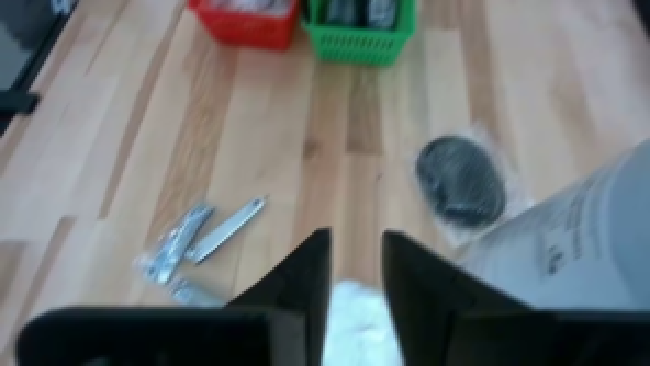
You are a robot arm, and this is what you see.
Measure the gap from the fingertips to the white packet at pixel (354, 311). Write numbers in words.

Sixteen centimetres.

